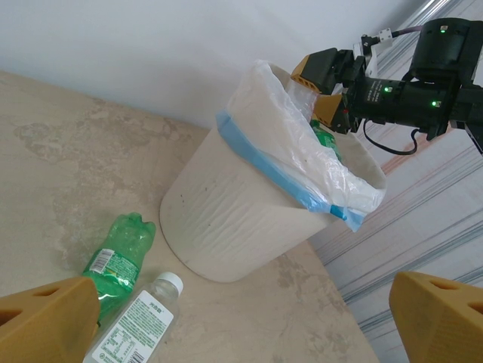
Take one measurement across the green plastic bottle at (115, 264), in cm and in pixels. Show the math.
Actual span ≈ 5.9 cm
Edges: (96, 252), (136, 278)
Span in pixels = √((136 − 96)² + (278 − 252)²) = 48 px
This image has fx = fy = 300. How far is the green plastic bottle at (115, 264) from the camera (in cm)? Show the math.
Depth = focal length × actual span / span in pixels = 300 × 5.9 / 48 = 36.9 cm
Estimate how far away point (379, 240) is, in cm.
75.7
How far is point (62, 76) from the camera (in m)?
0.574
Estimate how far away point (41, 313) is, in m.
0.070
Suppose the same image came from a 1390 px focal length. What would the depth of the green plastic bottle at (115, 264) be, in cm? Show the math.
Depth = focal length × actual span / span in pixels = 1390 × 5.9 / 48 = 170.9 cm
